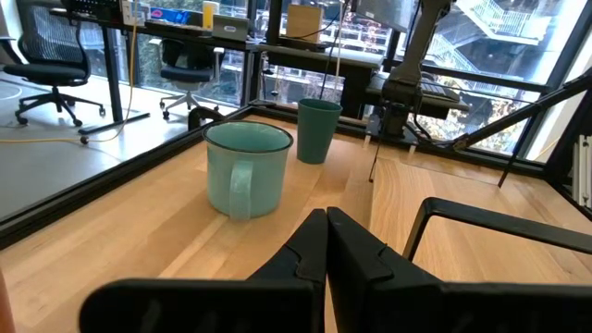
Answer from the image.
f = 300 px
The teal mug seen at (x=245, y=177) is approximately 0.094 m in width.
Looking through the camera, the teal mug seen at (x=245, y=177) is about 0.327 m away.
